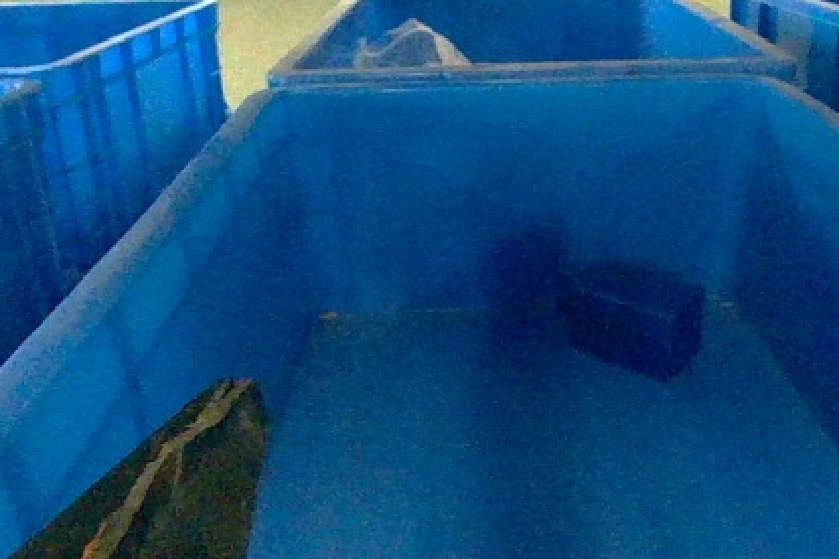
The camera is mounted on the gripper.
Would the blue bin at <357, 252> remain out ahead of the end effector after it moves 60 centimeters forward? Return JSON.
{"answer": false}
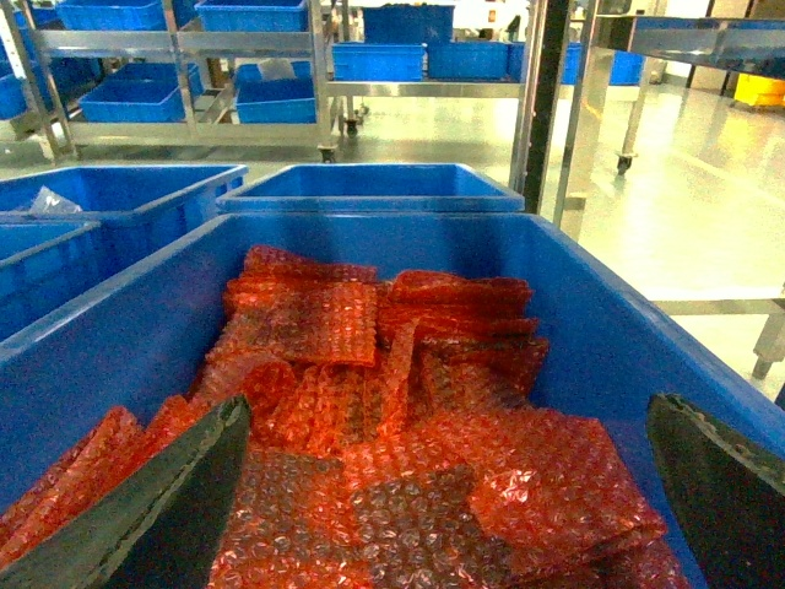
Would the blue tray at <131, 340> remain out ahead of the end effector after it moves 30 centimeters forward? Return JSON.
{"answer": false}
